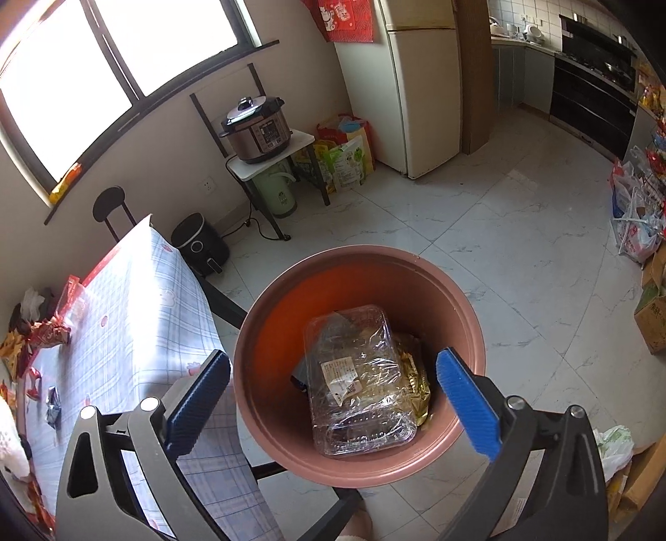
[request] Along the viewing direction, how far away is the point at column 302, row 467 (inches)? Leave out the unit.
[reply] 7.2
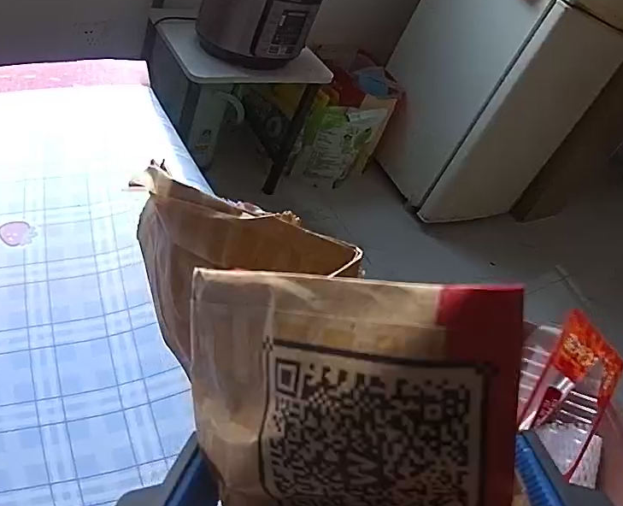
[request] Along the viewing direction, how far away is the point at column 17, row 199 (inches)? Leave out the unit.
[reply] 13.7
